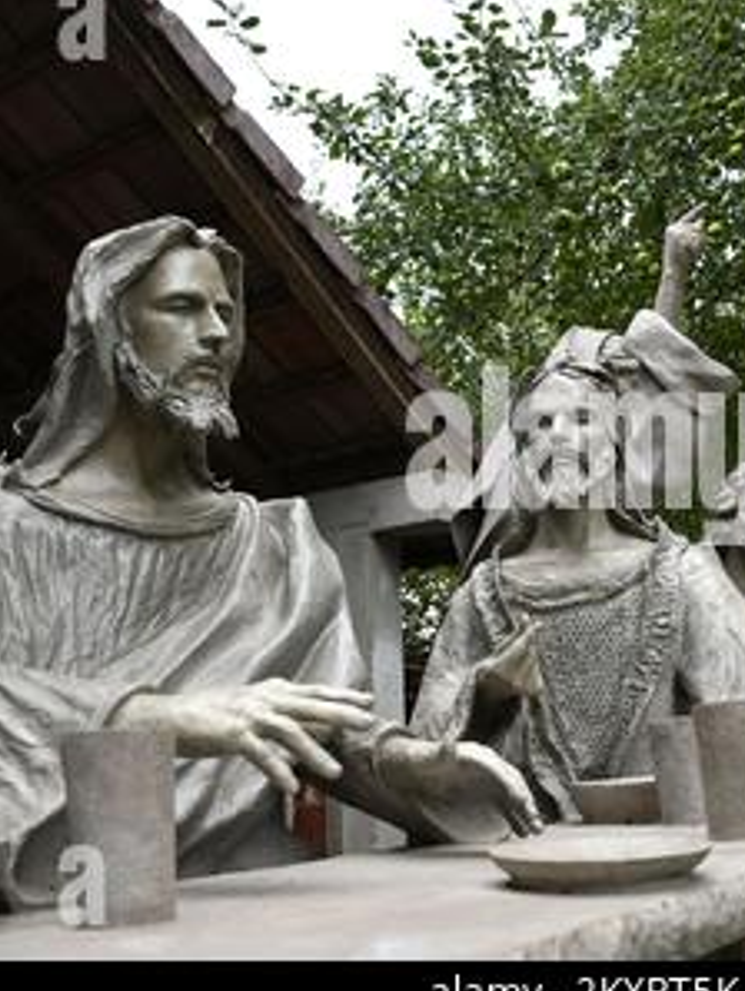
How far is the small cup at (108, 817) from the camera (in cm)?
186.0
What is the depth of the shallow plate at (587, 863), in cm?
197.4
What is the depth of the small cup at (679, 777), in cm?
273.2
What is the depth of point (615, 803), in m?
2.943
